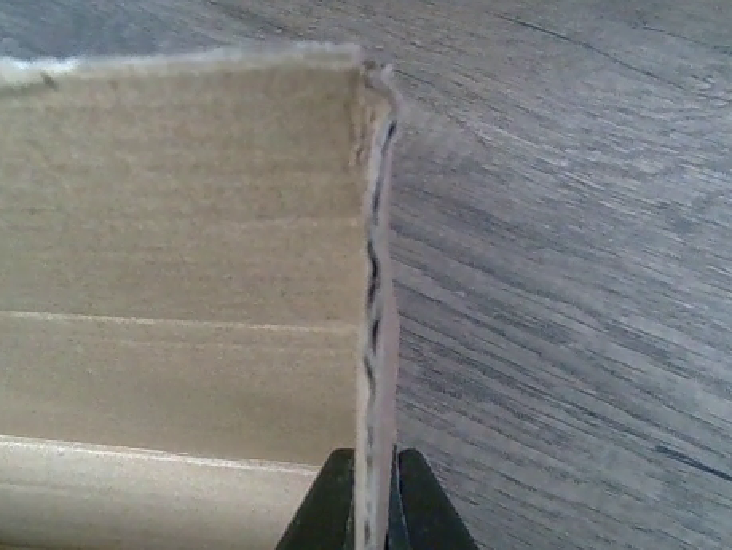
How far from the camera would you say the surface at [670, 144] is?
Roughly 0.223 m
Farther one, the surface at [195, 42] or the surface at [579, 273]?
The surface at [195, 42]
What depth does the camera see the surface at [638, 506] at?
Roughly 0.177 m
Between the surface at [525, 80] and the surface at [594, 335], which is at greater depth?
The surface at [525, 80]
